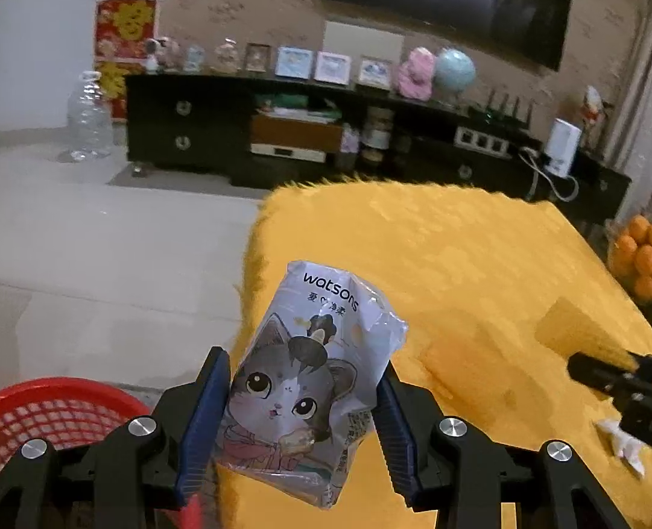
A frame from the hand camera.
> Estimate the true distance between the yellow table located at (474, 276) and the dark TV cabinet located at (355, 137).
A. 345.2cm
B. 124.3cm
C. 575.4cm
D. 207.1cm
B
> Tell me if the dark TV cabinet located at (355, 137) is nearer to the camera than 73cm.
A. No
B. Yes
A
> does the surface at (566, 338) sit closer to the lens than the yellow table located at (474, 276) does
A. Yes
B. No
A
> Distance between the surface at (534, 181) and the surface at (69, 397) please
A. 165.8cm
B. 80.5cm
C. 341.3cm
D. 39.1cm
A
> Estimate, in the real 3D scene, the distance from the surface at (107, 90) to the surface at (566, 338).
A. 403.0cm
B. 102.6cm
C. 798.9cm
D. 203.3cm
D
> i need the depth for the surface at (231, 79)
A. 120.5cm
B. 223.4cm
A
> Estimate, in the real 3D scene, the distance from the surface at (453, 446) to the surface at (231, 79).
A. 201.3cm
B. 95.5cm
C. 292.1cm
D. 138.7cm
D
> Which is the closer of the two, the surface at (69, 397) or the surface at (363, 369)?
A. the surface at (363, 369)
B. the surface at (69, 397)
A
